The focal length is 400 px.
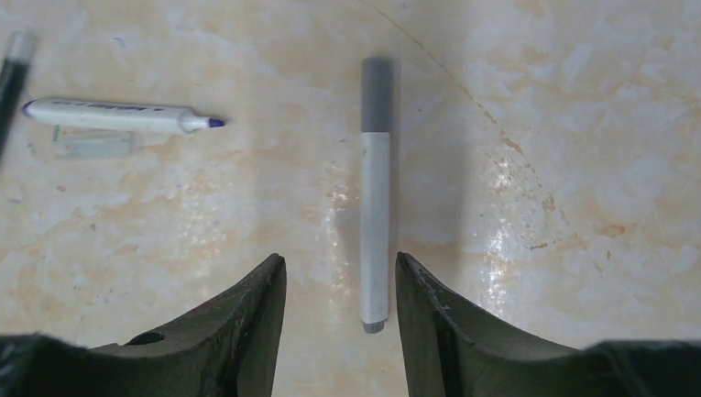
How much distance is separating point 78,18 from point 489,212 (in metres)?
0.225

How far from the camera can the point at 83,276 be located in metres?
0.227

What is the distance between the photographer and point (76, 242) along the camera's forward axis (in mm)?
225

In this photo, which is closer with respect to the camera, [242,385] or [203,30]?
[242,385]

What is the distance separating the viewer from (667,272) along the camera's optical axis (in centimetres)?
16.2

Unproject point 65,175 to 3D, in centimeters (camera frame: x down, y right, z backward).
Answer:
(-1.3, -15.9, -21.9)

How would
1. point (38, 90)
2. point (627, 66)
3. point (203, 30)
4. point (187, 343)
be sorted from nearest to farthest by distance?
point (187, 343) < point (627, 66) < point (203, 30) < point (38, 90)

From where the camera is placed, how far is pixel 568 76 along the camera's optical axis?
15.9 cm

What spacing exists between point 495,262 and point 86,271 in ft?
0.732

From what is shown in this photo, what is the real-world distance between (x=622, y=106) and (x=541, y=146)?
0.033m

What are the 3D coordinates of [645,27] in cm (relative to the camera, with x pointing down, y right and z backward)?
(-6.6, 11.3, -15.1)

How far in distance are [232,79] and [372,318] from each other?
0.131 m

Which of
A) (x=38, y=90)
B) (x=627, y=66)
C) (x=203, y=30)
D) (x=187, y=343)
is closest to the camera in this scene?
(x=187, y=343)

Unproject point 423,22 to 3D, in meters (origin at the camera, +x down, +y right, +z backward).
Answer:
(-0.074, 0.031, -0.168)

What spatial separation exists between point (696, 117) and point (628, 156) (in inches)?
1.06

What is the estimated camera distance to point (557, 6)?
0.514ft

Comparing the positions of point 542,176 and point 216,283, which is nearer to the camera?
point 542,176

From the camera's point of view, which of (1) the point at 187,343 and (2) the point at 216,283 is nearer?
(1) the point at 187,343

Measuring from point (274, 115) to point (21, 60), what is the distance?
0.148m

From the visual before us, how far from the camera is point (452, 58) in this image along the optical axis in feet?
0.550

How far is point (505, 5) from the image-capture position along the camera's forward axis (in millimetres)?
161

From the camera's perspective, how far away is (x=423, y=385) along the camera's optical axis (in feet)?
0.311

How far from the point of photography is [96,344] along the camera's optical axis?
233mm
